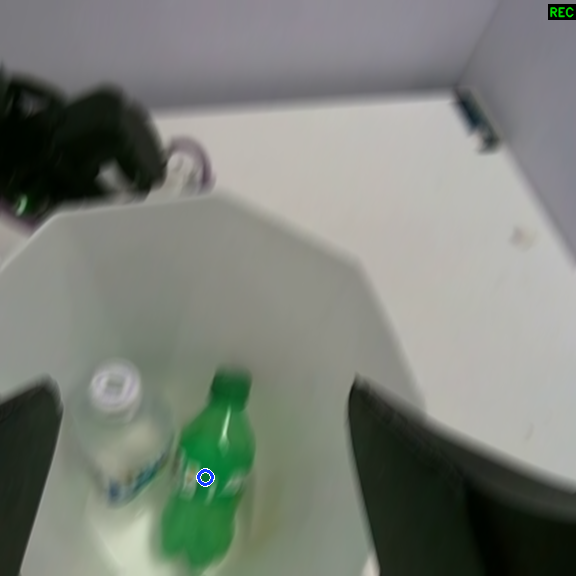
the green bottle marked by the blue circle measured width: 53 millimetres.
